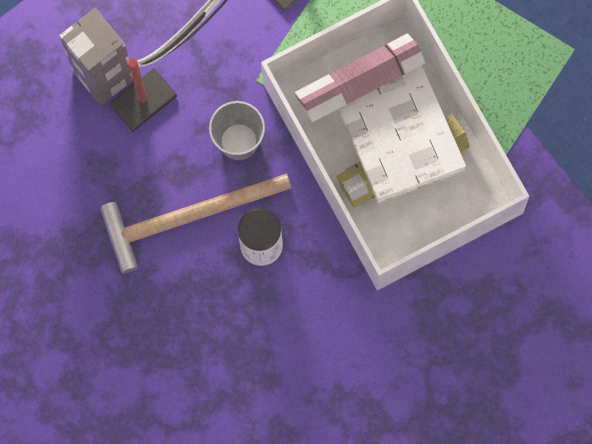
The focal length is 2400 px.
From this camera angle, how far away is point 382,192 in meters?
3.665

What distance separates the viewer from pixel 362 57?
3.718 metres

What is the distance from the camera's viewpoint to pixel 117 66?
3.696m

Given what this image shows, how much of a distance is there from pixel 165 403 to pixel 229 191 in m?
0.350

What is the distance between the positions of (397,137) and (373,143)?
0.127ft

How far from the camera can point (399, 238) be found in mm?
3751

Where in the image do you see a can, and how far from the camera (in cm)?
[260,237], 363.4 cm

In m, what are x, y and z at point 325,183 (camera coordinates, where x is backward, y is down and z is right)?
(-3.688, -0.059, 0.045)

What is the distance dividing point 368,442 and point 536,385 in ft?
0.903

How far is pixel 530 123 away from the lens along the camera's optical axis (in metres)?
4.607

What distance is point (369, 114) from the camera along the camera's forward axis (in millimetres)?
3711

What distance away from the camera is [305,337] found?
12.217 feet

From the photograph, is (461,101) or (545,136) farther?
(545,136)

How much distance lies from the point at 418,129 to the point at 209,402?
0.530 metres

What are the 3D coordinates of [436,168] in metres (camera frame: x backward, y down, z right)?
(-3.675, -0.082, 0.216)

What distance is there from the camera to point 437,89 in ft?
12.476

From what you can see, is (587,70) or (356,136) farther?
(587,70)
